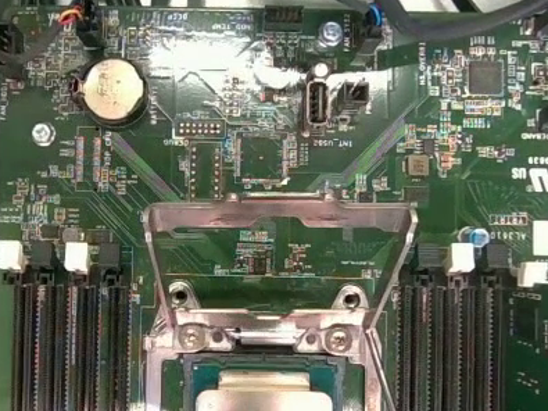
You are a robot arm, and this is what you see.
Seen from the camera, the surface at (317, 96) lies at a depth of 175 mm.
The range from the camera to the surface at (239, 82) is 186 mm.
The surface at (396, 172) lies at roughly 187 mm from the camera.
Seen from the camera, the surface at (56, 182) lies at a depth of 179 mm.
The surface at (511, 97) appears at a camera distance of 192 mm.
